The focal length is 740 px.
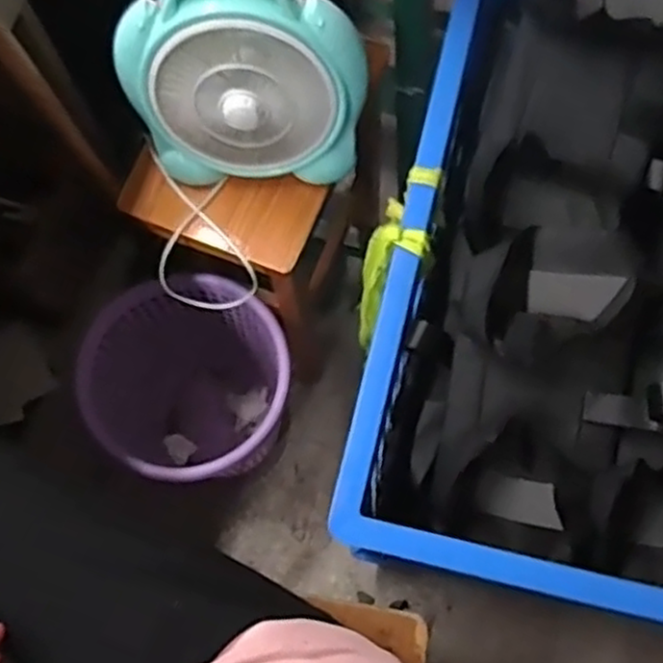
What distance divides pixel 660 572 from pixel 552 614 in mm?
537

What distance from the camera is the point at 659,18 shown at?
2.112 feet

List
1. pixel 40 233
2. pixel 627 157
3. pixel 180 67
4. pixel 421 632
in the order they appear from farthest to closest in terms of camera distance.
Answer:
pixel 40 233, pixel 180 67, pixel 627 157, pixel 421 632

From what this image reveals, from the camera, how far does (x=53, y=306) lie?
3.268 feet

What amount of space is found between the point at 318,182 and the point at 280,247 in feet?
0.288

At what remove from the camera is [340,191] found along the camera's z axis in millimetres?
1147

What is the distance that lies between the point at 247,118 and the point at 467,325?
0.319 metres

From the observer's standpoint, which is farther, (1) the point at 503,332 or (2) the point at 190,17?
(2) the point at 190,17

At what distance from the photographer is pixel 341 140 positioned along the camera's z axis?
32.17 inches

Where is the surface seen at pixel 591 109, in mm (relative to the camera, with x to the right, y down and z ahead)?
(229, -191, 667)

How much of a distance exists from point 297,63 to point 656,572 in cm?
59.1

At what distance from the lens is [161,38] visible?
0.715m

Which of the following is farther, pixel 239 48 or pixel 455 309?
pixel 239 48

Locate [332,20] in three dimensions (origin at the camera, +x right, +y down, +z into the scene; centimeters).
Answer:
(0.3, -27.8, 70.8)

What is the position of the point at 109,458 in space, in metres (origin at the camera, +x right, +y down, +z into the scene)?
(-0.264, 0.155, 0.879)

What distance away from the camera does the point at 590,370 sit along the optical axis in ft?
2.060

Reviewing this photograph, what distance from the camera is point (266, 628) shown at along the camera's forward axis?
1.570 feet

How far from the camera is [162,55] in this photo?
724 mm

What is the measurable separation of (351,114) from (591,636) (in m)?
0.806

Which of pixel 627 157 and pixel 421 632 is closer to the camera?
pixel 421 632

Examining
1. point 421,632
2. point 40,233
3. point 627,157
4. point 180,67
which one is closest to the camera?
point 421,632

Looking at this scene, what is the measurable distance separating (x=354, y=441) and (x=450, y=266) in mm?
201

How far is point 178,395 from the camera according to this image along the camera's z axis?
1184mm
